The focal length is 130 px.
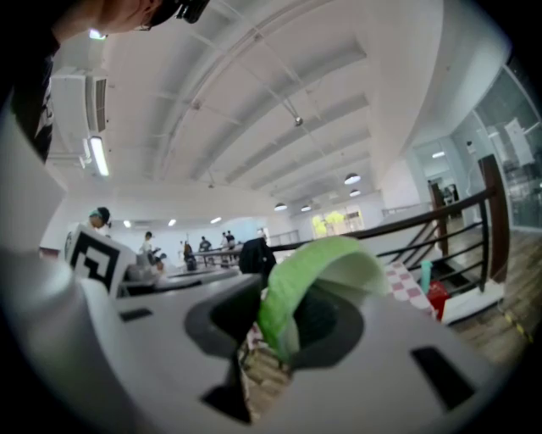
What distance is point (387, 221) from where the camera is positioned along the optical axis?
176.3cm

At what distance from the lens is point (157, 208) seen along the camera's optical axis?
3.131 m

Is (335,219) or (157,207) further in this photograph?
(335,219)

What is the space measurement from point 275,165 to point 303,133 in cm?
175.4

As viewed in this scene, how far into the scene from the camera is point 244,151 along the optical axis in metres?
3.546

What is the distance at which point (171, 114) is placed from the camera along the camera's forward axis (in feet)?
4.956

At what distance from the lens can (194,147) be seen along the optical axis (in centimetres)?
271.4

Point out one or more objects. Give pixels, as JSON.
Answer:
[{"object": "vegetable", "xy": [310, 280]}]

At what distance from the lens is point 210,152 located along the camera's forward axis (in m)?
3.118

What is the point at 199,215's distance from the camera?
13.366ft

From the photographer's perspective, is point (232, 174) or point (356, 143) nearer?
point (356, 143)

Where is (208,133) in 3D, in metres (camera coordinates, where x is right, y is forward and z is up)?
(-1.512, 2.479, 1.865)

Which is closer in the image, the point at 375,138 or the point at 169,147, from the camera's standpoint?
the point at 169,147

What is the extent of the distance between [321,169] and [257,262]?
17.274 feet

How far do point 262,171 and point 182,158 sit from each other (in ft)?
9.489

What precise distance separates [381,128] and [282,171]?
3712 millimetres

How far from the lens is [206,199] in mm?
4305

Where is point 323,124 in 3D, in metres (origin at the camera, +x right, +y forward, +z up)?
(1.277, 2.821, 2.355)
